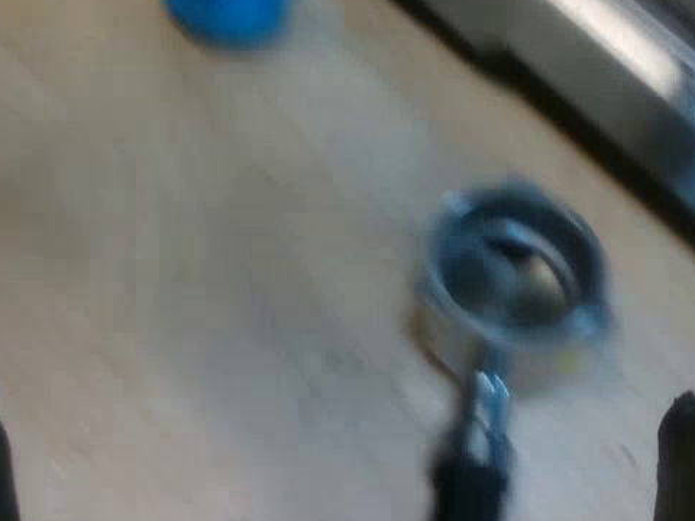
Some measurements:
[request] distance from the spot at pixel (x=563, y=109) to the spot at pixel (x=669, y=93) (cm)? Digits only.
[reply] 6.1
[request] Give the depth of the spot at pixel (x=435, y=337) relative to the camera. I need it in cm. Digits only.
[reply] 29.0
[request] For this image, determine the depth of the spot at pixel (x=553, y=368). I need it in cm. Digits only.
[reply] 28.9
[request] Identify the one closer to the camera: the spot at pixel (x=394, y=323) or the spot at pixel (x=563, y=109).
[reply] spot at pixel (x=394, y=323)
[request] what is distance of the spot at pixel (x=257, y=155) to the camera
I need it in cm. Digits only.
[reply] 33.4
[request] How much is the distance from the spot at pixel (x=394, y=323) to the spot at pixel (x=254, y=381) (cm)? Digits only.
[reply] 5.4
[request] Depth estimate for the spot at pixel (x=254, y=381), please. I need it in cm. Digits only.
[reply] 29.5
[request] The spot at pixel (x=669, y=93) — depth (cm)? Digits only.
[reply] 30.3
